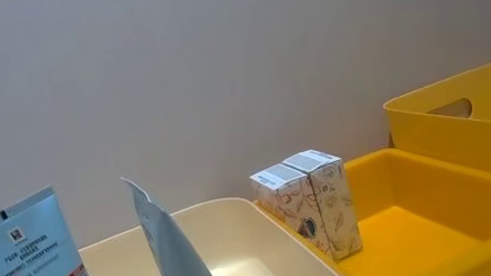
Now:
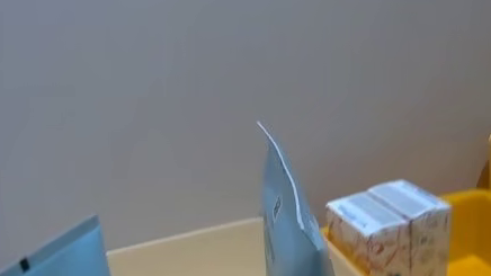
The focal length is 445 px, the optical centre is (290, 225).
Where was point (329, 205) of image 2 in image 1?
[252, 177]
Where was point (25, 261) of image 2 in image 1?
[4, 213]
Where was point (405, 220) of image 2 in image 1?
[305, 173]
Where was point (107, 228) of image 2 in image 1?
[84, 227]
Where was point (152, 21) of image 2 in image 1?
[89, 62]
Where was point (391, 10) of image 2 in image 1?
[275, 20]
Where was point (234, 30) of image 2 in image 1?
[153, 58]
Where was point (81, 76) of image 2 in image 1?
[44, 111]
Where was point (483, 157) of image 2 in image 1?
[387, 123]
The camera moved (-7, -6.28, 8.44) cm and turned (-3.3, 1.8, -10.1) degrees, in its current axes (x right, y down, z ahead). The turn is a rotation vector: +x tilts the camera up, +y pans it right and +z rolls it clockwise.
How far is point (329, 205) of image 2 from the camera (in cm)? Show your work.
Match in image 1: (252, 177)
Lens distortion: small
Without the rotation = (252, 177) rotated by (3.3, -1.8, 10.1) degrees = (249, 144)
Shift in x = 249 − 329 = -80 px
Pixels from centre = 249 − 290 = -41 px
Depth = (focal length × move right − pixels from centre × move ahead) ÷ shift = (445 × (-7) − (-41) × 8.44) ÷ (-80) = (-3115 − (-346.04)) ÷ (-80) = -2768.96 ÷ (-80) = 34.6 cm
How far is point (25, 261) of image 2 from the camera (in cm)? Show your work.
Match in image 1: (4, 213)
Lens distortion: small
Without the rotation = (4, 213) rotated by (3.3, -1.8, 10.1) degrees = (-9, 134)
Shift in y = 134 − 261 = -127 px
Pixels from centre = 134 − 225 = -91 px
Depth = (focal length × move down − pixels from centre × move ahead) ÷ shift = (445 × (-6.28) − (-91) × 8.44) ÷ (-127) = (-2794.6 − (-768.04)) ÷ (-127) = -2026.56 ÷ (-127) = 16.0 cm
